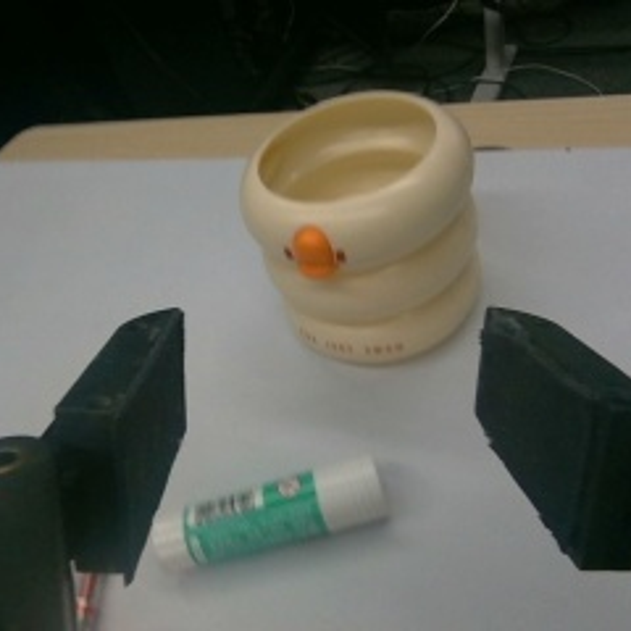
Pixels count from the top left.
At full length, the green label at pixel (261, 519) measures close to 55 mm.
